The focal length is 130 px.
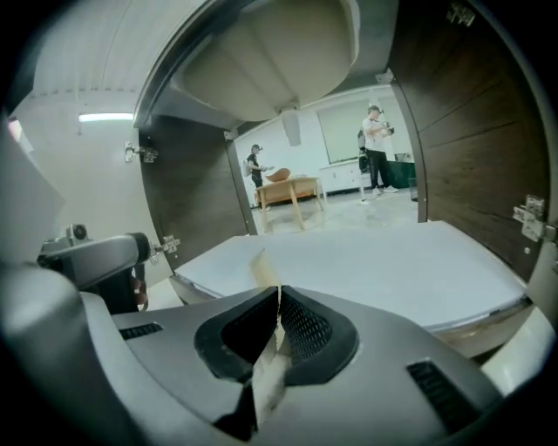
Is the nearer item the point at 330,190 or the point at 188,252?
the point at 188,252

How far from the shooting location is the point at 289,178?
109.5cm

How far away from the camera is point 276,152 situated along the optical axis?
393.2 cm

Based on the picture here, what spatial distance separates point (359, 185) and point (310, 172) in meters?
1.466

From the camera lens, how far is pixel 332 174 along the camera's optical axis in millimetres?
3011

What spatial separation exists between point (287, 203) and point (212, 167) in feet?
10.204

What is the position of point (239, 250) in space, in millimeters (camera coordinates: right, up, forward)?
(-130, -89, 407)

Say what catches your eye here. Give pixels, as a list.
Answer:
- shelf [393,260]
- wooden stick [261,266]

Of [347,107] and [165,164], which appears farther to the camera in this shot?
[347,107]

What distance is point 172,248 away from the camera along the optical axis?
338 millimetres

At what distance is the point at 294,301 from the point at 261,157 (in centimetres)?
470.2

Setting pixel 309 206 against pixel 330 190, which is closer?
pixel 309 206

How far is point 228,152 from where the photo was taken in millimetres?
572

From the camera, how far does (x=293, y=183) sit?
3.524 feet

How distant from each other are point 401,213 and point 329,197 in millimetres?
2434

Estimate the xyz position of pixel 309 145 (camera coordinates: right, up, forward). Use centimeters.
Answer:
(88.4, 227.6, 348.3)

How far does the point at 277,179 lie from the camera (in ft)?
3.579

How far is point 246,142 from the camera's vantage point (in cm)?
420.7
